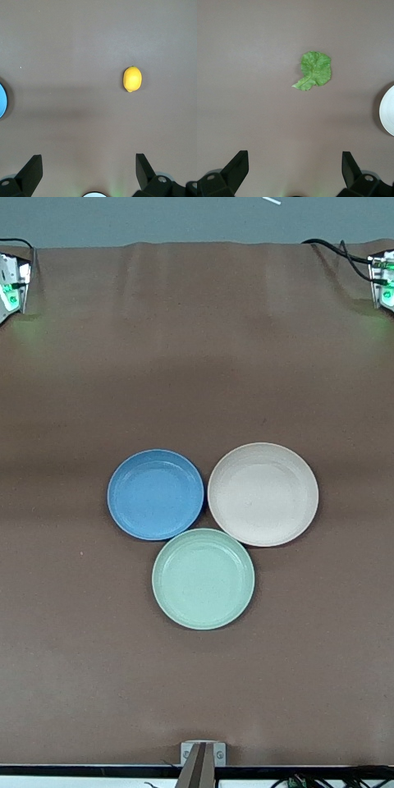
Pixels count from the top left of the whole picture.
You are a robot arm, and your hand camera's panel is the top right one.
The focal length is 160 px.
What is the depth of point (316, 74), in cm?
59.5
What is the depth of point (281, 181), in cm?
69.2
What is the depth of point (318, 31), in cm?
57.5
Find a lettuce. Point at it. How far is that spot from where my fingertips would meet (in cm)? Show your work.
Where the fingertips would meet: pixel (295, 160), depth: about 16.4 cm
Lettuce: pixel (314, 70), depth: about 59.2 cm
Ahead = object depth - fingertip depth = 59.2 - 16.4 = 42.8 cm
Right of the fingertips: about 4.4 cm
Down from the fingertips: about -17.2 cm
Total distance = sqrt(ahead^2 + right^2 + down^2) = sqrt(42.8^2 + 4.4^2 + (-17.2)^2) = 46.3 cm
